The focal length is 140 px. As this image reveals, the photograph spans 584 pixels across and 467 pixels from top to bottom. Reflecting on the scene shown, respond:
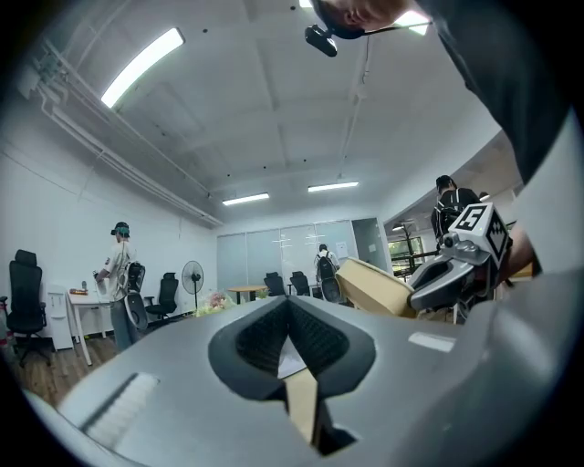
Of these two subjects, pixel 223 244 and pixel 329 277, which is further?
pixel 223 244

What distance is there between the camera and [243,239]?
14.899 ft

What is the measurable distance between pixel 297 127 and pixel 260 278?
4.205 metres

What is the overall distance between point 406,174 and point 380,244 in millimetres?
2300

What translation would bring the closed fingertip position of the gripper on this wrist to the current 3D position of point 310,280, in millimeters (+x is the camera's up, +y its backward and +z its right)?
(-1406, -3858, 576)

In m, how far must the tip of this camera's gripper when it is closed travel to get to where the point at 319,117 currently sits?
3.367

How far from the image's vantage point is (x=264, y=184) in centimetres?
424.9

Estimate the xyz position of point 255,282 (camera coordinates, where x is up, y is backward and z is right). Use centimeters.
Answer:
(-159.4, -412.0, -114.1)

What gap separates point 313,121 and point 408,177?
9.265 ft

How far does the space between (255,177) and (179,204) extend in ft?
7.245

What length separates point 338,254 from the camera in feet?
13.394

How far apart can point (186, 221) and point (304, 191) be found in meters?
3.934

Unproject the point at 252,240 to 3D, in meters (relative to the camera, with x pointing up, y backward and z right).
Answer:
(-0.281, -4.499, -1.303)

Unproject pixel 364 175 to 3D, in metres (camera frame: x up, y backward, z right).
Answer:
(1.923, -4.164, 2.492)

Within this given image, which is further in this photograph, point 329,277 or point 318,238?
point 318,238

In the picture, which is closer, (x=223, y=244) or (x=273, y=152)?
(x=273, y=152)

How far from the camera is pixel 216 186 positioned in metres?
3.962

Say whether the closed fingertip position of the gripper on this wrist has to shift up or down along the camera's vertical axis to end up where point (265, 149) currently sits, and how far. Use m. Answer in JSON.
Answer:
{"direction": "up", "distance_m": 2.095}

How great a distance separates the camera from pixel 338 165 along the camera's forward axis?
3839 millimetres

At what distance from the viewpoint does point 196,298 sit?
9.343 ft

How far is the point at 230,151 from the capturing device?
9.679 ft

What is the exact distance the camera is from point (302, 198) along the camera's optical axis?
4714 millimetres

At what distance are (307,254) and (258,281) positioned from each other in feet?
5.678

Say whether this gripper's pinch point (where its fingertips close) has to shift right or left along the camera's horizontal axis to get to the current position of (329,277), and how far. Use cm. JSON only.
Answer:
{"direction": "right", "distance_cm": 74.4}

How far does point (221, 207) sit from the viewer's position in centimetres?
491.1
